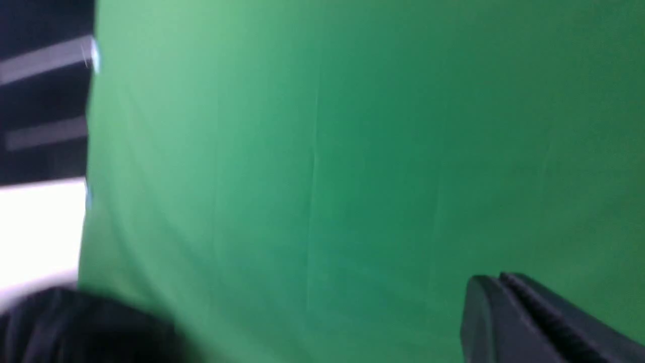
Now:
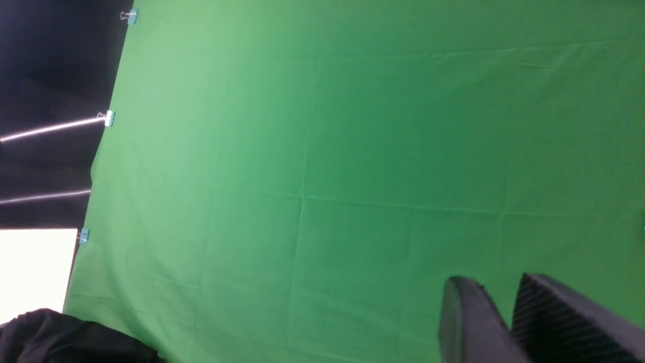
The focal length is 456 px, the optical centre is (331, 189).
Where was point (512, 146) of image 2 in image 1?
[557, 88]
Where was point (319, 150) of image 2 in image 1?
[330, 100]
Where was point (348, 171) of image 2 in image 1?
[365, 123]
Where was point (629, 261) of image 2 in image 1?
out of view
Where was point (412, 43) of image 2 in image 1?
out of view
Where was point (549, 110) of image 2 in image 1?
[603, 41]
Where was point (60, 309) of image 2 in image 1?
[75, 273]
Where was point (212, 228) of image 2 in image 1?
[219, 189]
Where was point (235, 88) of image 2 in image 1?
[232, 30]
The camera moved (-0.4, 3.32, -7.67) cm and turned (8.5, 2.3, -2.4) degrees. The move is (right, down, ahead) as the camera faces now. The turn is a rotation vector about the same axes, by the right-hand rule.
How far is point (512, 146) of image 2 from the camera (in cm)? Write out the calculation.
Same point in image 1: (557, 88)
Lens distortion: small
Without the rotation = (557, 88) rotated by (-8.5, -2.3, 2.4) degrees = (533, 167)
Disparity in x = 533 − 512 = 21 px
Pixels from centre = 533 − 331 = 202 px
Depth = (focal length × move right − pixels from centre × move ahead) / disparity = (456 × (-0.4) − 202 × (-7.67)) / 21 = (-182.4 − (-1549.34)) / 21 = 1366.94 / 21 = 65.1 cm
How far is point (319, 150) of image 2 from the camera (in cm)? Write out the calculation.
Same point in image 1: (330, 100)
Lens distortion: small
Without the rotation = (330, 100) rotated by (-8.5, -2.3, 2.4) degrees = (314, 168)
Disparity in y = 168 − 150 = 18 px
Pixels from centre = 168 − 189 = -21 px
Depth = (focal length × move down − pixels from centre × move ahead) / disparity = (456 × 3.32 − (-21) × (-7.67)) / 18 = (1513.92 − 161.07) / 18 = 1352.85 / 18 = 75.2 cm
